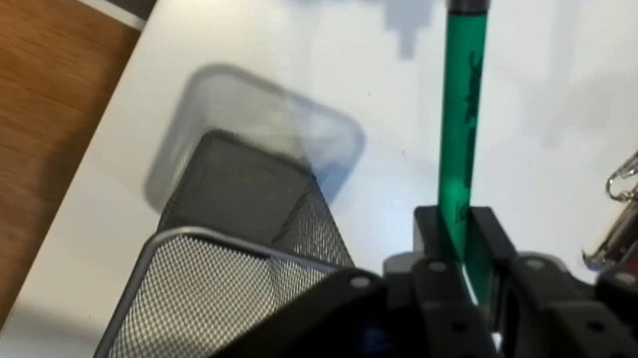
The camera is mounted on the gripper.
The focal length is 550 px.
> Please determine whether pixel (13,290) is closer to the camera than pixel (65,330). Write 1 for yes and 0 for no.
0
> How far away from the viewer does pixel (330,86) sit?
29.4 cm.
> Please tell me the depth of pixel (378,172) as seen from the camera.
32.9 cm.
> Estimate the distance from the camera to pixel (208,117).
29.7 cm.
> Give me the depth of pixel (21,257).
124.1 cm.
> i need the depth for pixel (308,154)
31.6 cm.
